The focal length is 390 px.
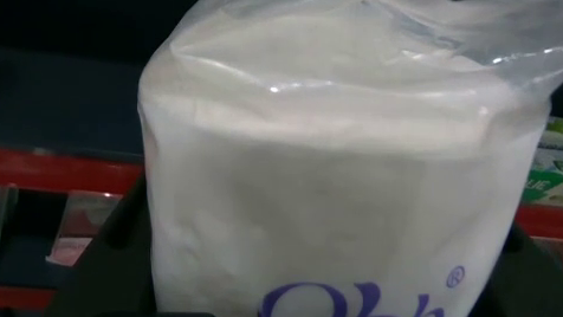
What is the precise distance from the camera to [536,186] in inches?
16.71

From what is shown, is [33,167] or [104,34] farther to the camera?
[104,34]

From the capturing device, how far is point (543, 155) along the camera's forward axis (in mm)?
426

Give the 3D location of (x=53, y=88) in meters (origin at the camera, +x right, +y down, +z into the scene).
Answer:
(-0.248, -0.077, 0.407)

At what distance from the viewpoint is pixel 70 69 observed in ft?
1.41

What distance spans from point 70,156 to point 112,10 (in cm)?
21.8

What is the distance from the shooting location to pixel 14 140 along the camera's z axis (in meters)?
0.36

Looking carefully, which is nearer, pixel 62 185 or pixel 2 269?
pixel 62 185

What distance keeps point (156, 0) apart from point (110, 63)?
0.338 ft

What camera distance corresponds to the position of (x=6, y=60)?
41.7cm

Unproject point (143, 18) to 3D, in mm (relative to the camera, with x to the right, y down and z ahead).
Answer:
(-176, -179, 479)

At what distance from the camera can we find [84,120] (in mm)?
389

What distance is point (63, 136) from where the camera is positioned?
37.1cm

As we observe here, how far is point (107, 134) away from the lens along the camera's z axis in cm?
38.3

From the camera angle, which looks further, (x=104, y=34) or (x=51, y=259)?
(x=51, y=259)

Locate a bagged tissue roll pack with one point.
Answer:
(350, 170)

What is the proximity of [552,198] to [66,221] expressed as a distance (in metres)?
0.76

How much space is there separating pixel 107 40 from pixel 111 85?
0.263 feet
